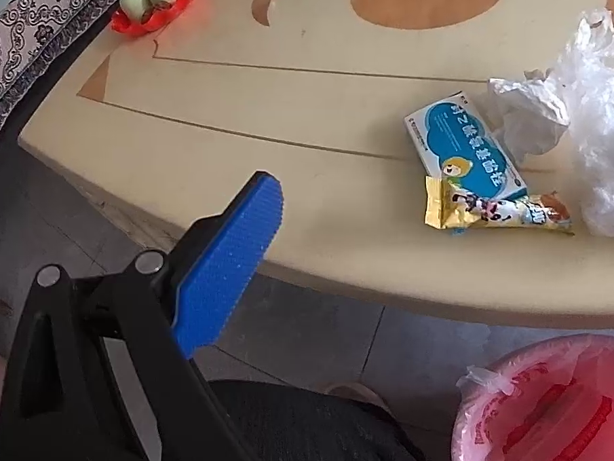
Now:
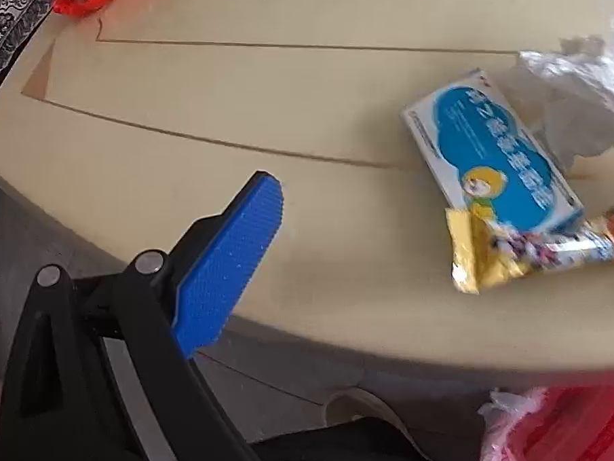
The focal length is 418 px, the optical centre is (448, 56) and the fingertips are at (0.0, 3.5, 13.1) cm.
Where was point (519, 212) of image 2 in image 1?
[479, 187]
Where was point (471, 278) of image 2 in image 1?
[437, 219]
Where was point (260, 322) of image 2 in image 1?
[289, 266]
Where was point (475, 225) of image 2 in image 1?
[444, 187]
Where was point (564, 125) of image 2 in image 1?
[517, 130]
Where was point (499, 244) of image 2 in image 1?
[458, 198]
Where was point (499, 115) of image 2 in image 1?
[472, 123]
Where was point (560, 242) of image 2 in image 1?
[501, 203]
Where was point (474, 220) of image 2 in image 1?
[444, 184]
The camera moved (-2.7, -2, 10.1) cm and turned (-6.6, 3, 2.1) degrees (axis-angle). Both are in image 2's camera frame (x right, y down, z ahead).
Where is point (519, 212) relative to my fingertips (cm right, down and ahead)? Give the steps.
Same point in image 1: (479, 187)
Lens distortion: small
Without the rotation = (479, 187) rotated by (6.6, -3, -2.1) degrees = (460, 135)
Parallax in y = 135 - 212 = -77 px
Pixels from centre = 135 - 56 = 79 px
Depth = (focal length · move down - pixels from centre · move ahead) / parallax = (418 · (-2) - 79 · 10.1) / (-77) = (-836 - 797.9) / (-77) = -1633.9 / (-77) = 21.2 cm
Right of the camera ≈ 3.8 cm
Down from the camera ≈ 8.4 cm
From the fingertips = (right, down, depth) - fingertips = (3.8, 8.4, 21.2) - (0.0, 3.5, 13.1) = (3.8, 4.9, 8.1) cm
Would closing now pinch that exact spot? no
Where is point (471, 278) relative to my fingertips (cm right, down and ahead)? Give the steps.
Same point in image 1: (437, 219)
Lens distortion: too large to triangulate
Estimated depth ≈ 16.2 cm
Right of the camera ≈ 1.0 cm
Down from the camera ≈ 9.6 cm
From the fingertips = (right, down, depth) - fingertips = (1.0, 9.6, 16.2) - (0.0, 3.5, 13.1) = (1.0, 6.1, 3.1) cm
Would closing now pinch that exact spot? no
